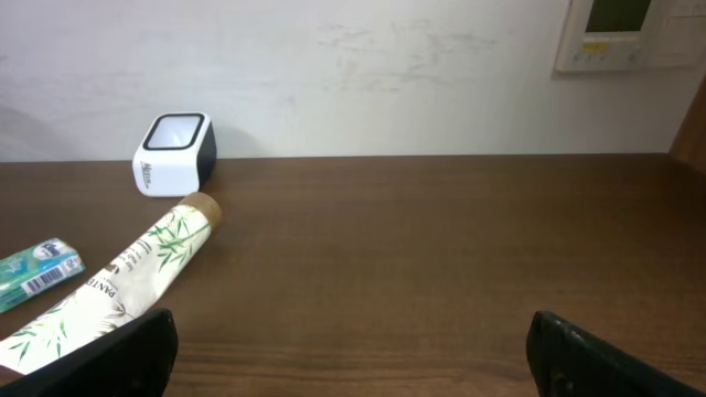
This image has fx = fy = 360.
**When adding a border on one side to centre the teal packet seen at x=42, y=265, which side gets the border, right or left?**
Left.

**Nudging the teal packet seen at x=42, y=265 so it sits nearer the image's vertical centre line means moving it which way, right or left?**
Right.

